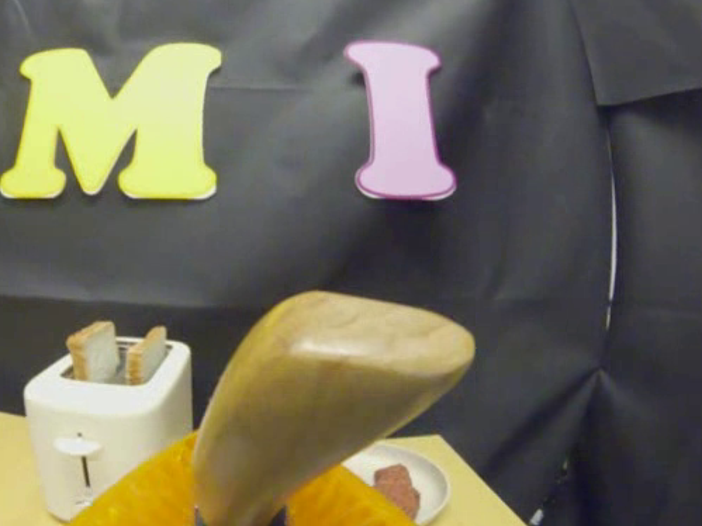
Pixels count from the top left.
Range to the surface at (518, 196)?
approx. 0.751 m
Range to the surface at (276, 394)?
approx. 0.071 m
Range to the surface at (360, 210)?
approx. 0.681 m
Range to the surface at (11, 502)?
approx. 0.298 m
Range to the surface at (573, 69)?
approx. 0.789 m
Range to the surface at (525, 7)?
approx. 0.785 m
